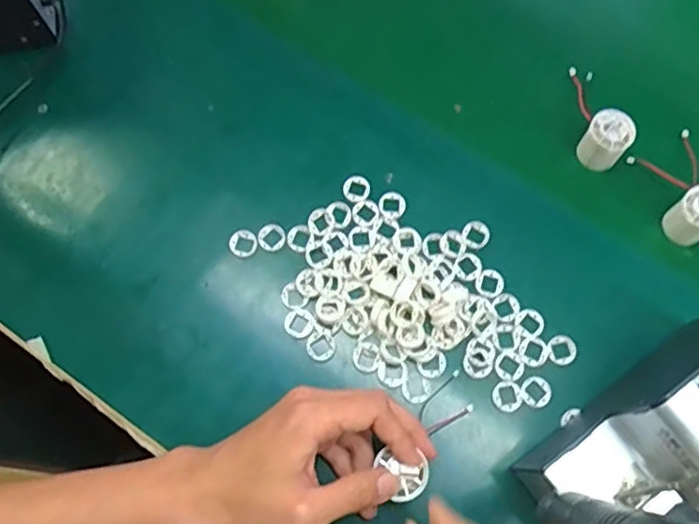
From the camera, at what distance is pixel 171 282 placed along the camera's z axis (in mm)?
483

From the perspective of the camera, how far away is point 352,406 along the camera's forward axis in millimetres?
377

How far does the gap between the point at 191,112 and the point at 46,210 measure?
0.14 metres

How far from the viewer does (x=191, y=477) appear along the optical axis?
1.291 feet

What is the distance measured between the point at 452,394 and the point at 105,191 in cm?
32.8

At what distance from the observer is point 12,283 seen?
0.48m

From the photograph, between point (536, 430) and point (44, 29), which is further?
point (44, 29)

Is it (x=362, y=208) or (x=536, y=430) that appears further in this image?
(x=362, y=208)

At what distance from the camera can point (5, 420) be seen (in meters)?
1.15

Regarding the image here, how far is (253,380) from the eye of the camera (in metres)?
0.46

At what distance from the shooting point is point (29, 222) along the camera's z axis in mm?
502

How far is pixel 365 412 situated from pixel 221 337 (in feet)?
0.48

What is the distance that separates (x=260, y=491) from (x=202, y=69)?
1.204 ft

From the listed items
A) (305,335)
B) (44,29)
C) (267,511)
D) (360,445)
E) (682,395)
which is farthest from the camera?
(44,29)

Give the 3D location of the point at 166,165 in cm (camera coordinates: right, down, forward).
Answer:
(-15.5, -8.2, 52.3)

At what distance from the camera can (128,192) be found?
51.6cm

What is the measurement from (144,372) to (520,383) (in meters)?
0.28

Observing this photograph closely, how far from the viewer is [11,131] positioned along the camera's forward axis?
0.53m

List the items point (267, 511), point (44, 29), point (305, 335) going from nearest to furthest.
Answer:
1. point (267, 511)
2. point (305, 335)
3. point (44, 29)

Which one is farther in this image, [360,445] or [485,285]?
[485,285]

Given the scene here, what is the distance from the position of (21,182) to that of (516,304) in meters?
0.41

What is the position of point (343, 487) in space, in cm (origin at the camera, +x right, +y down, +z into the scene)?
(-0.4, 14.0, 37.6)

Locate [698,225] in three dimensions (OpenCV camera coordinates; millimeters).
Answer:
(275, -28, 469)
